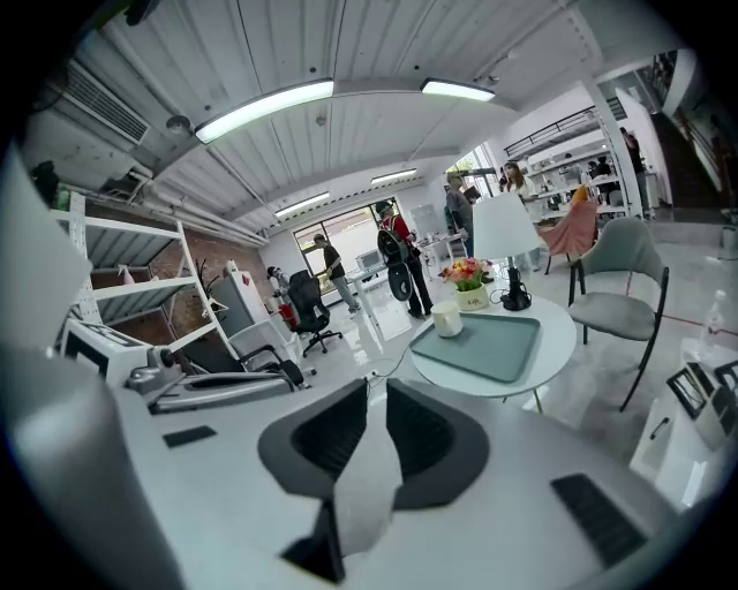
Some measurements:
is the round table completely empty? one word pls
No
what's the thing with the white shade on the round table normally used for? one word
Lighting
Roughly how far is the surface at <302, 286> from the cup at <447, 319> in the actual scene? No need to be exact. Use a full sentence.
The actual distance between the surface at <302, 286> and the cup at <447, 319> is close to 7 feet.
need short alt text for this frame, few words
Fisheye view of a busy white workspace
